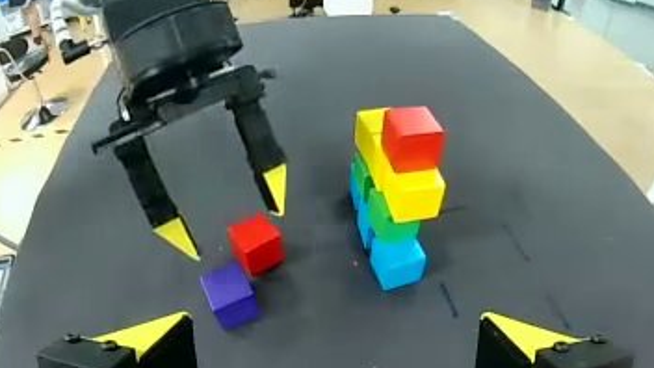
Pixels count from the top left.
### Is the width of the loose red cube at (257, 242) above 2cm? True or false?
true

### depth from camera for the loose red cube at (257, 242)
(in centimetres) Just the number.
27.3

### Estimate the distance that separates the loose red cube at (257, 242) and the purple cube at (227, 294). (in centimetres) Just the number.
4.7

